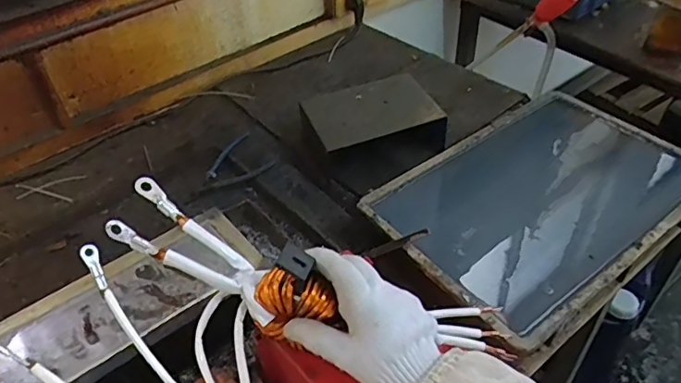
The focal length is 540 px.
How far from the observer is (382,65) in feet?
3.756

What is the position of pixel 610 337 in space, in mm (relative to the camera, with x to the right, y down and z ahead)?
(735, 397, 1461)

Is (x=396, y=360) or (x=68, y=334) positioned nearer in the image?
(x=396, y=360)

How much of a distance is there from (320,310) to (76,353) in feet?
0.925

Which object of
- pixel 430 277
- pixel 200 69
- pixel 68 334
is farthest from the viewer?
pixel 200 69

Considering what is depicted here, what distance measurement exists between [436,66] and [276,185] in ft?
1.495

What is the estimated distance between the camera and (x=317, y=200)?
846 mm

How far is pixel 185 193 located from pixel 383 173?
0.321 meters

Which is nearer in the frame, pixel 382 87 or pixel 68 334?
pixel 68 334

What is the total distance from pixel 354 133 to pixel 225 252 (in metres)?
0.392

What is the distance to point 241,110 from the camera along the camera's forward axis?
3.360ft

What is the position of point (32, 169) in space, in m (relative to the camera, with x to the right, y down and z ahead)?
(-0.531, -0.038, 0.926)

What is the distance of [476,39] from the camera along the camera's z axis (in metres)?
1.452

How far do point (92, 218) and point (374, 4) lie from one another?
0.783 meters

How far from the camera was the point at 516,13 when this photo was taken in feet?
4.055

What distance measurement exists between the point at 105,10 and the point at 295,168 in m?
0.421

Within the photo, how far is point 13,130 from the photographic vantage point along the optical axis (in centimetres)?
92.2

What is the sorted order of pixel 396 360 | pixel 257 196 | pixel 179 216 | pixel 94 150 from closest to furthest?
pixel 396 360, pixel 179 216, pixel 257 196, pixel 94 150

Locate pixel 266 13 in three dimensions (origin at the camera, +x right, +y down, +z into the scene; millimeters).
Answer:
(-154, -368, 1109)

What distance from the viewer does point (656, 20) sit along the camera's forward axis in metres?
1.092

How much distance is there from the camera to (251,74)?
3.676 ft

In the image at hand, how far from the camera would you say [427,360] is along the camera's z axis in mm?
438

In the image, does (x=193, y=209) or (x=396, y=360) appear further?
(x=193, y=209)
